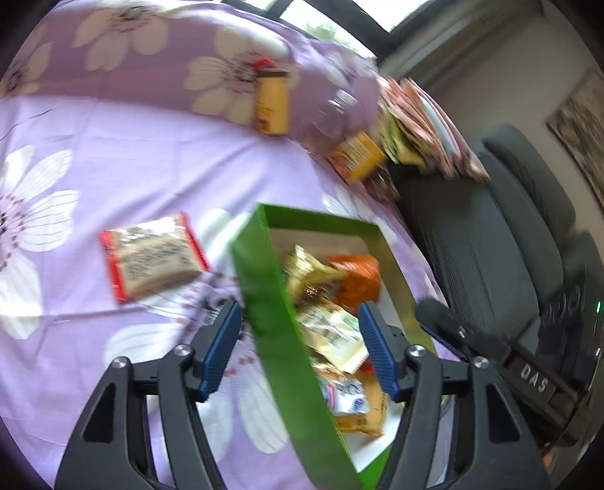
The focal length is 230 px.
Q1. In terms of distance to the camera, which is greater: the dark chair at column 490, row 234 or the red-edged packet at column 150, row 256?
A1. the dark chair

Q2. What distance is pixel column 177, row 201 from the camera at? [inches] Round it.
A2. 9 in

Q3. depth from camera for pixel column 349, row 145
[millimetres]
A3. 497 mm

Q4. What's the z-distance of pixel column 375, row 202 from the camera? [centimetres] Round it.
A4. 58 cm

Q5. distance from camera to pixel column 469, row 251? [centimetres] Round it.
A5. 57 cm

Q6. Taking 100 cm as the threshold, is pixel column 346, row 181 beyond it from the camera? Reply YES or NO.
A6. NO

